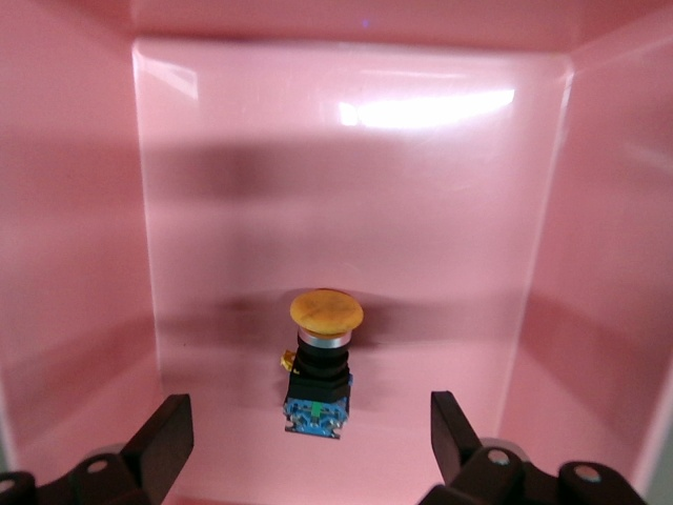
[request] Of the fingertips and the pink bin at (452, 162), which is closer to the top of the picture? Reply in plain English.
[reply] The pink bin at (452, 162) is closer to the top edge than the fingertips.
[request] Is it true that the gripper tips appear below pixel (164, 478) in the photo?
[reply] Nope.
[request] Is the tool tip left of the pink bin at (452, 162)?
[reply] yep
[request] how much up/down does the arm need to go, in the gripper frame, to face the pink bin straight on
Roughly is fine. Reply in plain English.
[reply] About 101 mm up.
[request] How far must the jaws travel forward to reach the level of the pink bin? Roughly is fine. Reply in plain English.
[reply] Around 61 mm to go.
